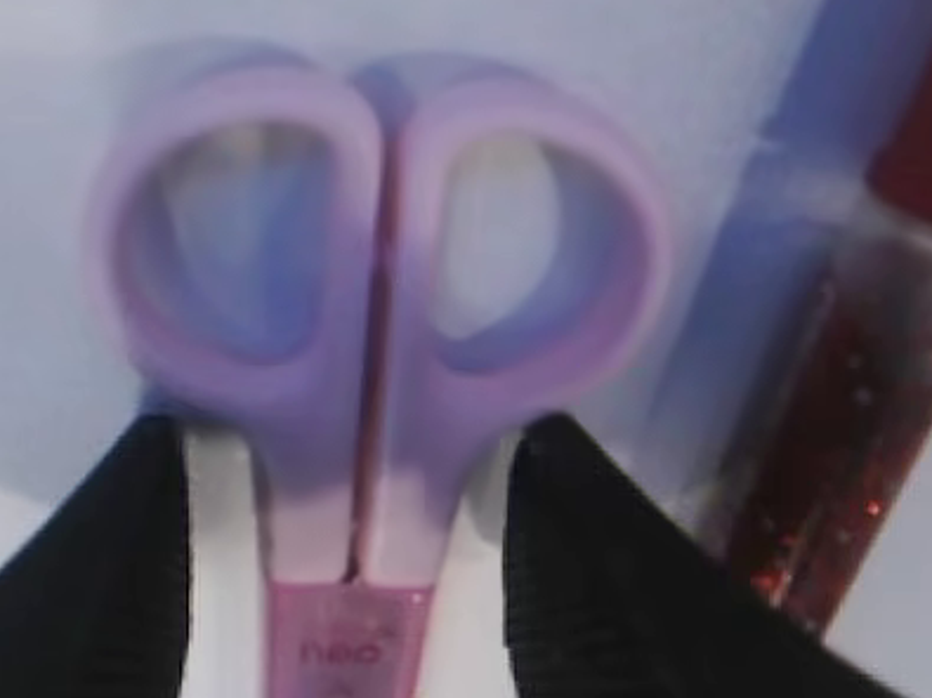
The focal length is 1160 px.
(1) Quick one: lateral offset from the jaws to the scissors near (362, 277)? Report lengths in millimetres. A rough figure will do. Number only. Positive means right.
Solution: 2
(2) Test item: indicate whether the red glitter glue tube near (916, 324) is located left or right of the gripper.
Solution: right
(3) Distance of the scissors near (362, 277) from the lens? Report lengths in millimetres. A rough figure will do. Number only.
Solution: 105
